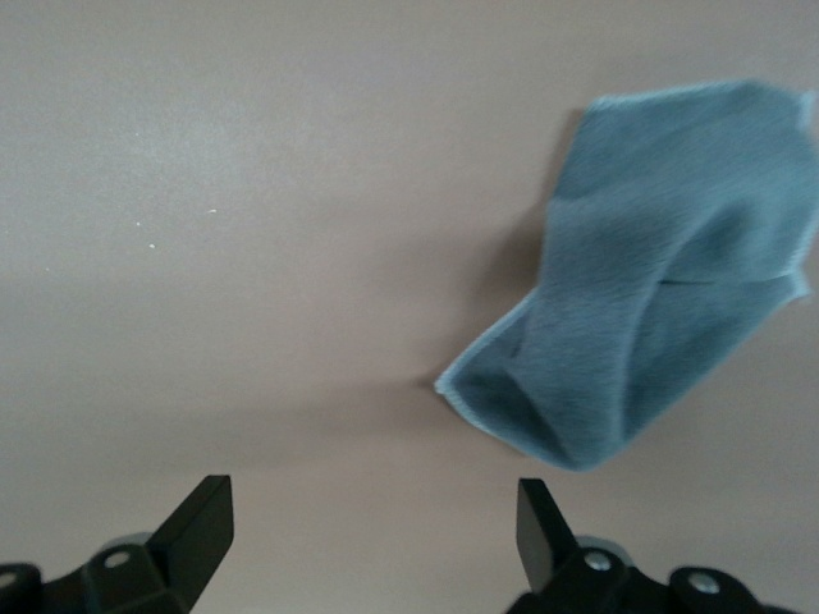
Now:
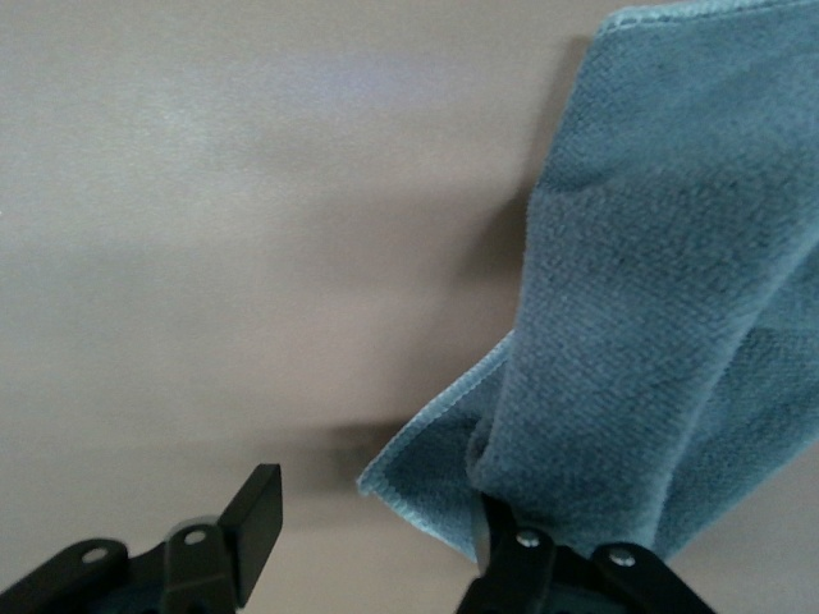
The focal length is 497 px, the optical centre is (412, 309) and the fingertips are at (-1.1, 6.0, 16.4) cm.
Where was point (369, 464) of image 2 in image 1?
[442, 375]
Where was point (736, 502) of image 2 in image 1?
[674, 402]
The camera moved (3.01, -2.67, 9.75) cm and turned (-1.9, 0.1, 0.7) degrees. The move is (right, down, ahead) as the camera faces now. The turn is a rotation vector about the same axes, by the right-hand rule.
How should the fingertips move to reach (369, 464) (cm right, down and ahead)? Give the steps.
In image 1: (442, 375)
Lens distortion: small
Corrected for the turn = (442, 375) rotated by (1.9, -0.1, -0.7) degrees = (442, 358)
Shift in y = 358 − 464 = -106 px
Pixels from centre = 358 − 309 = 49 px
Depth = (focal length × move down − pixels from centre × move ahead) / shift = (497 × (-2.67) − 49 × 9.75) / (-106) = (-1326.99 − 477.75) / (-106) = -1804.74 / (-106) = 17.0 cm
Right of the camera = (x − centre x) × depth / focal length = (369 − 412) × 17.0 / 497 = -1.5 cm
Down from the camera = (y − centre y) × depth / focal length = (464 − 309) × 17.0 / 497 = 5.3 cm
Offset = (right, down, depth) − fingertips = (-1.5, 5.3, 17.0) − (-1.1, 6.0, 16.4) = (-0.4, -0.7, 0.6) cm
Between the fingers? maybe
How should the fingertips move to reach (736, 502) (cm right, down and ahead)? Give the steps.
In image 1: (674, 402)
Lens distortion: small
Corrected for the turn = (674, 402) rotated by (1.9, -0.1, -0.7) degrees = (672, 382)
Shift in y = 382 − 502 = -120 px
Pixels from centre = 382 − 309 = 73 px
Depth = (focal length × move down − pixels from centre × move ahead) / shift = (497 × (-2.67) − 73 × 9.75) / (-120) = (-1326.99 − 711.75) / (-120) = -2038.74 / (-120) = 17.0 cm
Right of the camera ≈ 11.2 cm
Down from the camera ≈ 6.7 cm
Offset = (right, down, depth) − fingertips = (11.2, 6.7, 17.0) − (-1.1, 6.0, 16.4) = (12.3, 0.7, 0.6) cm
Between the fingers? no
